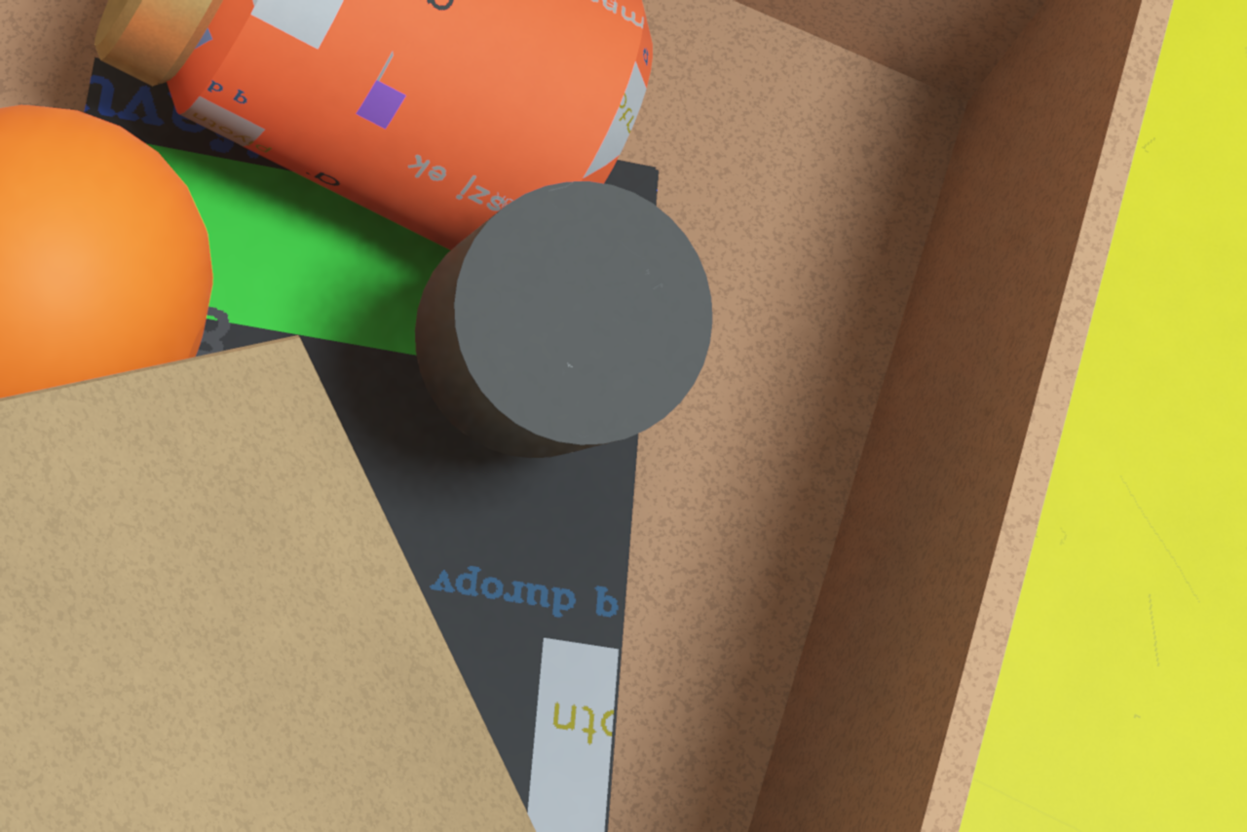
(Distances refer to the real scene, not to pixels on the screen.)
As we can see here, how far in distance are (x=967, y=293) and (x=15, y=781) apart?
0.772ft

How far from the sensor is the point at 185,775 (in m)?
0.359

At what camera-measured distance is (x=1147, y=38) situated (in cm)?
44.7

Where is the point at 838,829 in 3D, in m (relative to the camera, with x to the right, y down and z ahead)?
(0.038, 0.073, 0.424)

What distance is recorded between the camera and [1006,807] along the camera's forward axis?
512mm

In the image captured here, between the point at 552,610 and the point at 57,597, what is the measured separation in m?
0.148

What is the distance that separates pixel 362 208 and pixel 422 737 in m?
0.150

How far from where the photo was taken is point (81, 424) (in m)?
0.374

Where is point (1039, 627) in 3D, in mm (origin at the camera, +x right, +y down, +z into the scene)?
(92, 47, 530)

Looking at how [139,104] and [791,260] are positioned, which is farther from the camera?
[791,260]

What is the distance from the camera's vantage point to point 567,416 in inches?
16.56

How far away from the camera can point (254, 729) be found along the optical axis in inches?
14.67

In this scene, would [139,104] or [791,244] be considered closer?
[139,104]

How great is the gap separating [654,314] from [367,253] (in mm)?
101

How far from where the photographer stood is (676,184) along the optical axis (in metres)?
0.546

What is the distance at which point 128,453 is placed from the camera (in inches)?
14.90
